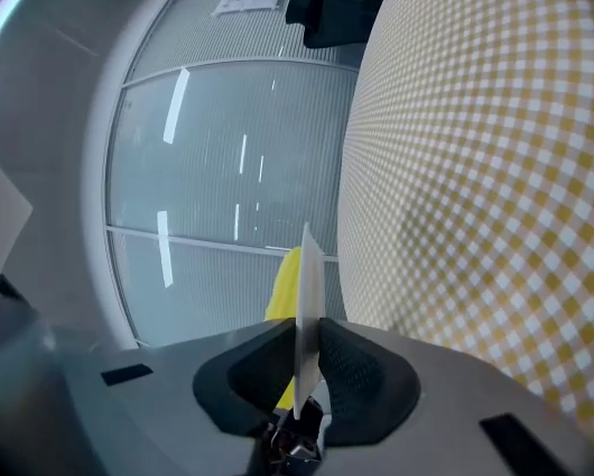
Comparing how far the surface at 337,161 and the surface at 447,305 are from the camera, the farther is the surface at 337,161.
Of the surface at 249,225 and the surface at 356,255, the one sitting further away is the surface at 249,225.
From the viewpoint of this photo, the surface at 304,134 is 0.746 m away.
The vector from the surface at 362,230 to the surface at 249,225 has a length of 0.610 m.
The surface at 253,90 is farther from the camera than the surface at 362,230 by 0.281 m.
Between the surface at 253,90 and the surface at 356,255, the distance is 0.928 m.
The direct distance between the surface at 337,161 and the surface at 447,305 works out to 0.781 m.
